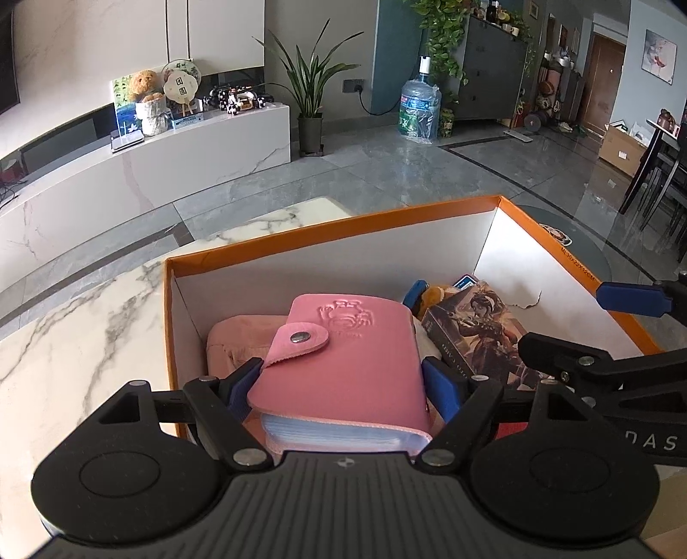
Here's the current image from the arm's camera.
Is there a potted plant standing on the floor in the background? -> Yes, there is.
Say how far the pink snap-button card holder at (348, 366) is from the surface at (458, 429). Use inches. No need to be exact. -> 3 inches
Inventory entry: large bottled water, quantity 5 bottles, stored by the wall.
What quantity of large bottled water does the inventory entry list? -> The entry lists 5 bottles of large bottled water.
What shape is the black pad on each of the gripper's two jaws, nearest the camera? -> Each one is rounded, roughly like a disc.
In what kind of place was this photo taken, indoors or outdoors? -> Indoors
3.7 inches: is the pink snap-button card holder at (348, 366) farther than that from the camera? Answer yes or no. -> Yes
